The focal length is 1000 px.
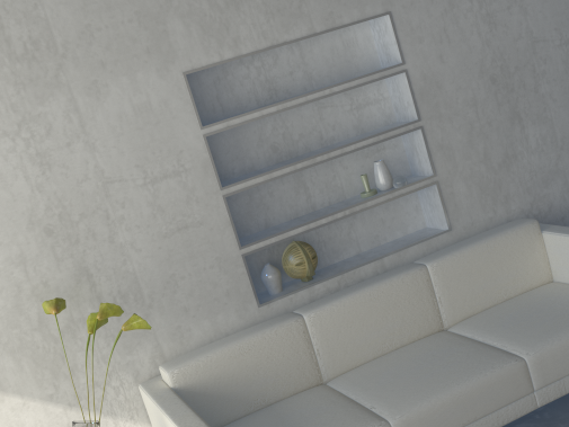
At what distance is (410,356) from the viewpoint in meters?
3.88

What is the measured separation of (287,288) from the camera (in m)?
4.23

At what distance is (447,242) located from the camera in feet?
14.3

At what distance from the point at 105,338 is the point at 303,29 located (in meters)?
1.45

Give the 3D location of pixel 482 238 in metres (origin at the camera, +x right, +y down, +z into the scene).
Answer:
(0.84, 0.11, 4.17)

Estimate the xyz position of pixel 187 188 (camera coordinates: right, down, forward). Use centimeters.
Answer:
(-38, -10, 396)

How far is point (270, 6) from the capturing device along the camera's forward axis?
4020 millimetres

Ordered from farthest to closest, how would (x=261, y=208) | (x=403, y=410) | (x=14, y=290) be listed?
(x=261, y=208)
(x=14, y=290)
(x=403, y=410)

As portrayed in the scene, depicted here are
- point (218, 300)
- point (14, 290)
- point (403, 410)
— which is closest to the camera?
point (403, 410)

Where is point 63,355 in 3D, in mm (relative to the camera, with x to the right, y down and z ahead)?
(-825, 534, 3843)

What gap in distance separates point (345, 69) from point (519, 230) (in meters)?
1.03

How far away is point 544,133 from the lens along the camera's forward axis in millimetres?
4487

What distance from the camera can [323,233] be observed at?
14.4 ft

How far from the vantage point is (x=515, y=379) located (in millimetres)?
3530

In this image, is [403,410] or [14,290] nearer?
[403,410]

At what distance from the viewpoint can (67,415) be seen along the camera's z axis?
3.86 m

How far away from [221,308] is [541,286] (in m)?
1.37

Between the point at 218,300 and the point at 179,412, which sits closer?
the point at 179,412

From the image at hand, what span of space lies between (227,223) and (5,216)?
834mm

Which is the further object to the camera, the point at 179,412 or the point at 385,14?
the point at 385,14

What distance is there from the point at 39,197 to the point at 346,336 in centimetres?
128

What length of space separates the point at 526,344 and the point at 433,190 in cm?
97

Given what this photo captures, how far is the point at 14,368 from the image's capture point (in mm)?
3788
